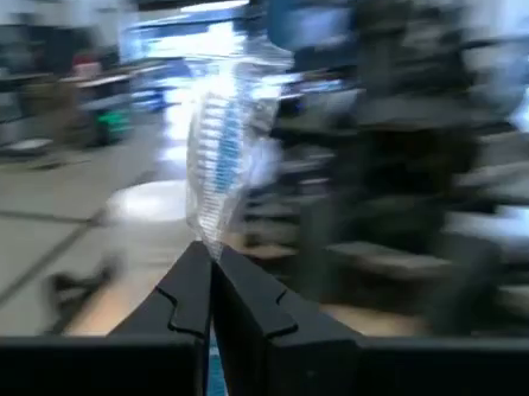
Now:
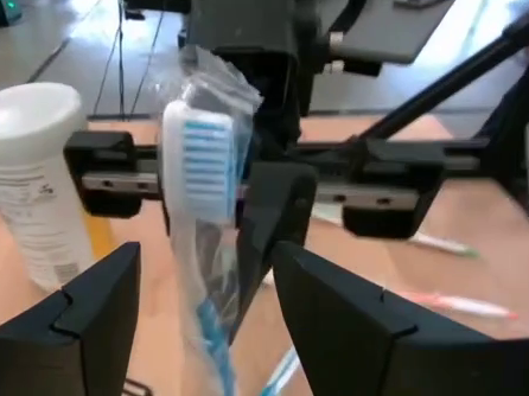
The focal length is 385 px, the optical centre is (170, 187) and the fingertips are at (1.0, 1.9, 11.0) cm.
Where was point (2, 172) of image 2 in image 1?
[142, 253]
